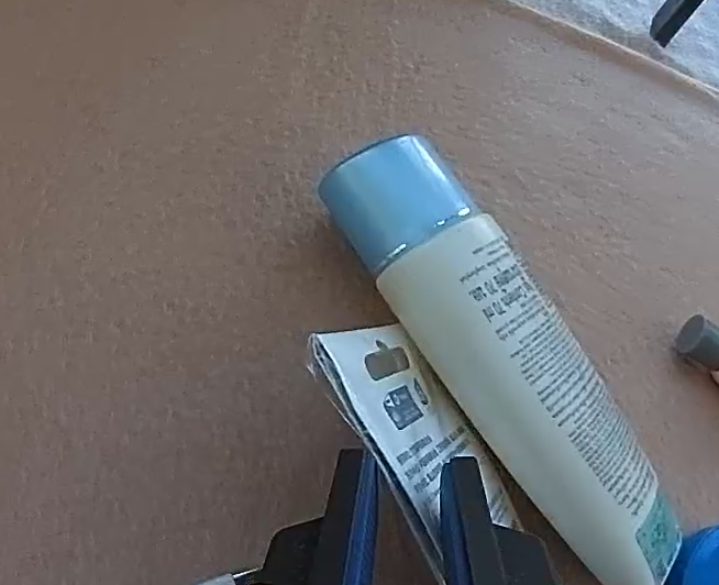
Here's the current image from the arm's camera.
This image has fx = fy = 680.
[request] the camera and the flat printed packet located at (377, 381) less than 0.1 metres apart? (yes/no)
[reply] no
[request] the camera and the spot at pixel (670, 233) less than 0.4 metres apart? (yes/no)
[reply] yes
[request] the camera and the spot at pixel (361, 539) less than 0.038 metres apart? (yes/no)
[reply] no
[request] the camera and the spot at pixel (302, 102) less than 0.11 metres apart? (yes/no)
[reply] no
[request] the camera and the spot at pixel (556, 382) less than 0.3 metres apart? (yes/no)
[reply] yes
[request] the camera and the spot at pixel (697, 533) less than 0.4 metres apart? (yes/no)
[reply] yes
